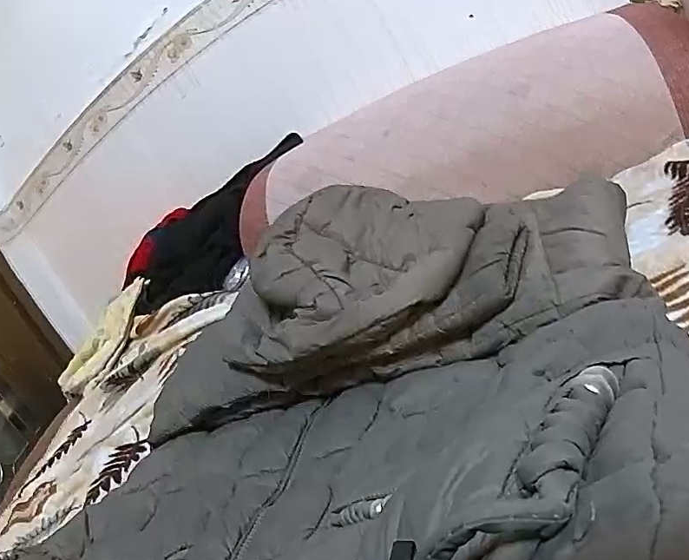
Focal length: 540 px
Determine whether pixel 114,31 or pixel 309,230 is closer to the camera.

Closer: pixel 309,230

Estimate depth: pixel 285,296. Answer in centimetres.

I'd say 44.6 cm.

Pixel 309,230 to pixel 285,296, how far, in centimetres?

Roughly 8.1 cm in a straight line.

